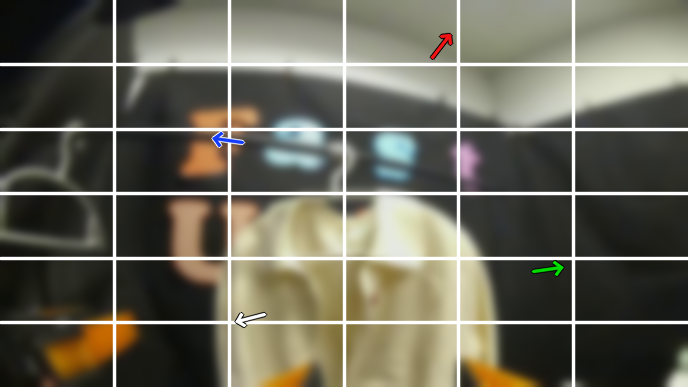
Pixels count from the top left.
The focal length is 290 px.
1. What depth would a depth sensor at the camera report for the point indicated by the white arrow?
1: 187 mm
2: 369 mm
2
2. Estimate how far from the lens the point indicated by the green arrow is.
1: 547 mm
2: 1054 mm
2
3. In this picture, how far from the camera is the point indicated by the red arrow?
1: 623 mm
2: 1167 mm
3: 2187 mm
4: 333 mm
3
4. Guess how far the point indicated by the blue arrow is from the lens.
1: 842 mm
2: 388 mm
2
